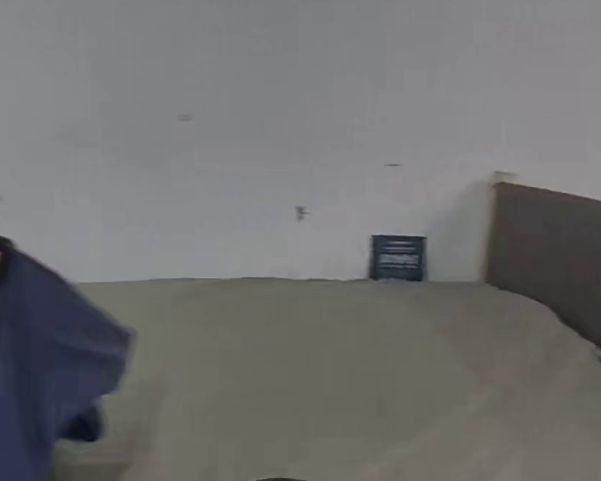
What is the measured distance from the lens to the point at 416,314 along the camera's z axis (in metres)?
0.884

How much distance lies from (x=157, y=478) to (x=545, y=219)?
97.1 cm

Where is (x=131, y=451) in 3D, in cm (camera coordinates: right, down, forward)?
(-20.1, 24.4, 41.6)

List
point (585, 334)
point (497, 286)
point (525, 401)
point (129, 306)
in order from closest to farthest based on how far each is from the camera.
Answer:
point (525, 401) < point (585, 334) < point (129, 306) < point (497, 286)

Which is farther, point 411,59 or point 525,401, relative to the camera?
point 411,59

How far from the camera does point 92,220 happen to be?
3.764 ft

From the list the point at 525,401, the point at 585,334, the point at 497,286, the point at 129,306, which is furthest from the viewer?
the point at 497,286

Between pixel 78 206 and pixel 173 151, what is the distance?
33.6cm

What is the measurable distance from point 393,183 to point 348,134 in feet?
0.651

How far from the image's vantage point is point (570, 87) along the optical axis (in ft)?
3.897

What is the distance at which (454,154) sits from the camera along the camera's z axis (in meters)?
1.208

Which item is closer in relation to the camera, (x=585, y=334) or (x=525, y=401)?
(x=525, y=401)

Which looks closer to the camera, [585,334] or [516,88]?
[585,334]

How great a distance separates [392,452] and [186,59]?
110.4 cm

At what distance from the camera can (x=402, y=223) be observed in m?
1.236

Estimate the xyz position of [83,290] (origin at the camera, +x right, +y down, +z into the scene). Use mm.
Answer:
(-619, 128, 1068)

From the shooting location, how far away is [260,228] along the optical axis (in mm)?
1203

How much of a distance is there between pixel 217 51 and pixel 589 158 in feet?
4.213

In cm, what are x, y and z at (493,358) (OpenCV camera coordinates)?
(33.8, 19.6, 64.7)

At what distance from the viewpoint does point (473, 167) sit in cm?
121.9

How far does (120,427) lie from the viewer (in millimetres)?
456

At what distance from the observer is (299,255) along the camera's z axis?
122.7 cm

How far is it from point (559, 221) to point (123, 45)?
4.085 ft
